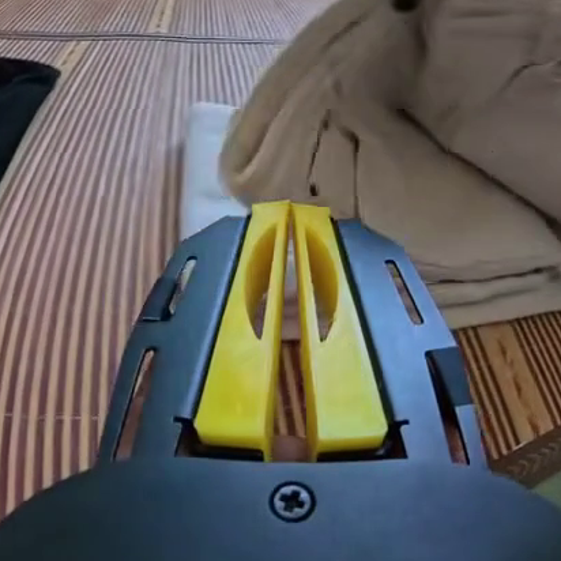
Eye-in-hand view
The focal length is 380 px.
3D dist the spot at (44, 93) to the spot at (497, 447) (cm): 65
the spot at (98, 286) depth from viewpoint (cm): 29
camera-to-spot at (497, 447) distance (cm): 28
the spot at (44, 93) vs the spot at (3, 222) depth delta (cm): 11
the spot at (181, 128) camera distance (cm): 44
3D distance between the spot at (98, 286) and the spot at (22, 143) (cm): 24
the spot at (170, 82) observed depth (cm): 50
